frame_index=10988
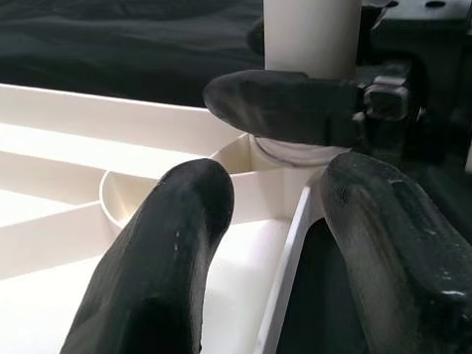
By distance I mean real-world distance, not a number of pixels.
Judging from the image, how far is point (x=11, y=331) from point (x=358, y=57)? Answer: 16.1 cm
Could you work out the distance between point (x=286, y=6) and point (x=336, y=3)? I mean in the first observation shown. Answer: 1.5 cm
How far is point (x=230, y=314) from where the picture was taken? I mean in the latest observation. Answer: 15.0 cm
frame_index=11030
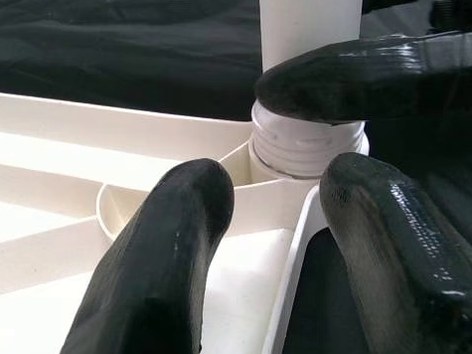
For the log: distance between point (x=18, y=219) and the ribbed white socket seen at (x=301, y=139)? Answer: 15.0 cm
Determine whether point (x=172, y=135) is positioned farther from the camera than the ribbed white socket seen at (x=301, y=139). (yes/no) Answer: Yes
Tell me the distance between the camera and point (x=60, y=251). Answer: 15.9 cm
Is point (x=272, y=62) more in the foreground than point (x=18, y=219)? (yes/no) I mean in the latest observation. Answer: Yes
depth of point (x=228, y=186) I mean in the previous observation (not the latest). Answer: 10.1 cm
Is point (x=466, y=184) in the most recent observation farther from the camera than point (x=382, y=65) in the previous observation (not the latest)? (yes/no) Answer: Yes
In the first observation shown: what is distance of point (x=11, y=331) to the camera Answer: 15.6 cm
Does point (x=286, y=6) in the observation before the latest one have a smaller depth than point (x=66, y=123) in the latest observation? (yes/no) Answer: Yes
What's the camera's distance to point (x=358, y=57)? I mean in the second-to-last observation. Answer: 12.9 cm
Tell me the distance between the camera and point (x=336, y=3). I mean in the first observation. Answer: 11.8 cm
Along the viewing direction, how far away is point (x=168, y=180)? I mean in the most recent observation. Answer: 8.2 cm
